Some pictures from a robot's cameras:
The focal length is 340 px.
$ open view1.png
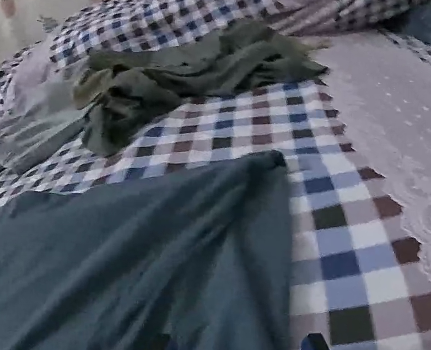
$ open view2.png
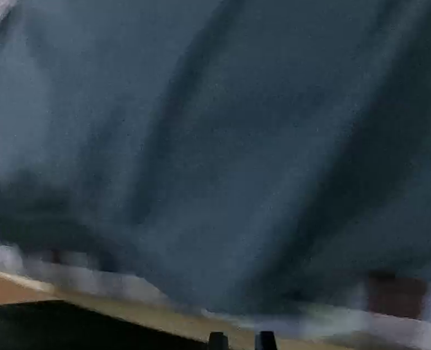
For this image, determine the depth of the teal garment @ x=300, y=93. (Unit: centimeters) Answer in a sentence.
The camera is separated from the teal garment @ x=300, y=93 by 12.0 cm.
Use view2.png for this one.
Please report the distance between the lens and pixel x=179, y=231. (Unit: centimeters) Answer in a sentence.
Pixel x=179, y=231 lies at roughly 14.3 cm from the camera.
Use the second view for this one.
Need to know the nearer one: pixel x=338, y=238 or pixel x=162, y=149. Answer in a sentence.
Checking pixel x=338, y=238 against pixel x=162, y=149, the one with less depth is pixel x=338, y=238.
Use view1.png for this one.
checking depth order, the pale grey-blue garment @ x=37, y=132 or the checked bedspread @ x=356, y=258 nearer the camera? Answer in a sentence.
Between the pale grey-blue garment @ x=37, y=132 and the checked bedspread @ x=356, y=258, the one that comes first in depth is the checked bedspread.
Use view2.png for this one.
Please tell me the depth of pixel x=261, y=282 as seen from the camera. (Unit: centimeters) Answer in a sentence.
The distance between the lens and pixel x=261, y=282 is 12.4 cm.
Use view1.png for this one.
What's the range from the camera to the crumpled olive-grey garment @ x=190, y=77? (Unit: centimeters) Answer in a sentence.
Judging by eye, the crumpled olive-grey garment @ x=190, y=77 is 54.5 cm from the camera.
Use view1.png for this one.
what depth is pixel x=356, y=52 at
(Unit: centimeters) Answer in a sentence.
Judging by eye, pixel x=356, y=52 is 64.9 cm from the camera.
